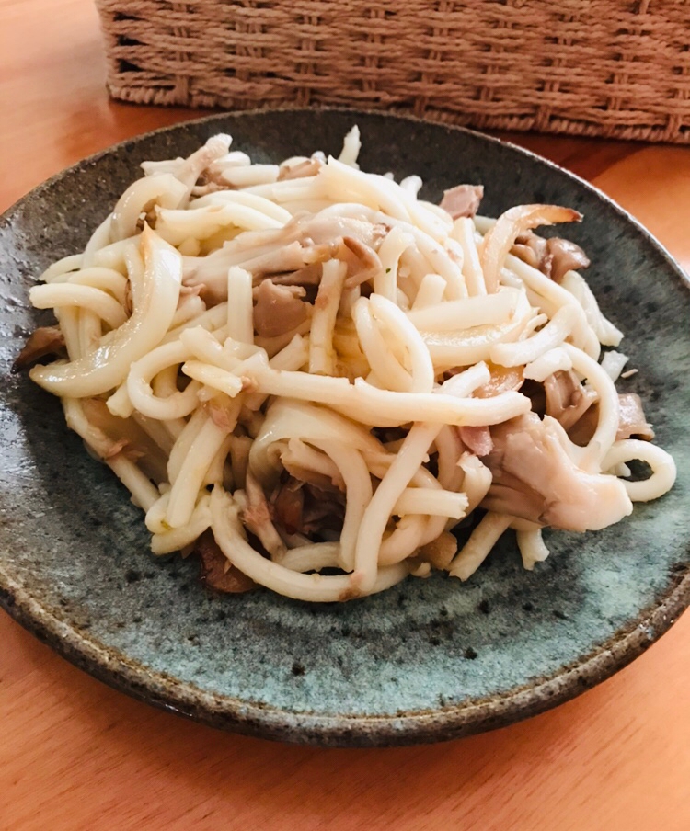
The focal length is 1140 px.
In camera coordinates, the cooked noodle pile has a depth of 28.9 cm.
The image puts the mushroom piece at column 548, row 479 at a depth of 27.2 cm.
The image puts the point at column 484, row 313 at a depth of 29.0 cm.
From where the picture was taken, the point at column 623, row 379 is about 33.0 cm away.
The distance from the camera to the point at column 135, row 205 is 31.5 cm.
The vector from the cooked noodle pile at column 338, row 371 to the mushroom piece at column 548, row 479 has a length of 5.9 cm.
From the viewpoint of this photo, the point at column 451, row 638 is 26.1 cm away.
